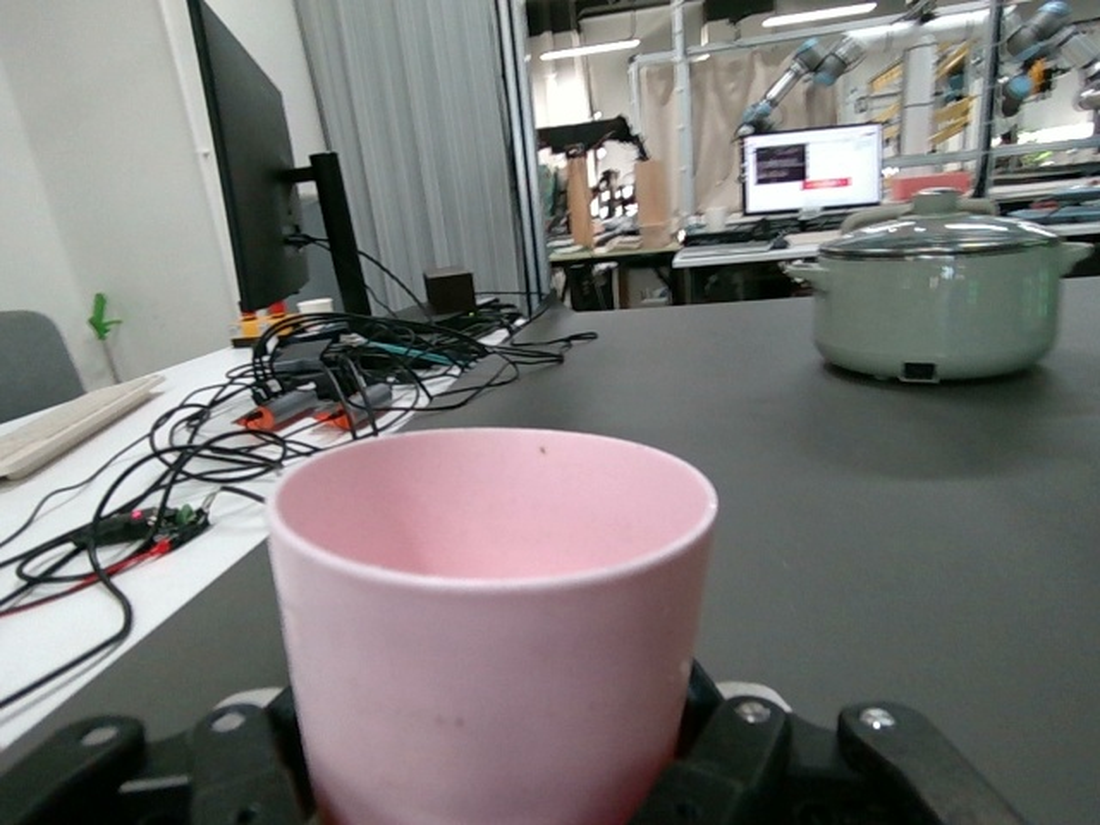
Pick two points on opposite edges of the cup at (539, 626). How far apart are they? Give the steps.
Actual span ~ 6.1 cm
Edges: (282, 626), (696, 626)
Apparent span = 696 - 282 = 414 px
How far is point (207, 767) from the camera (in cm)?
9.9
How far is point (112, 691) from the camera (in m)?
0.350
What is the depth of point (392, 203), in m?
2.528
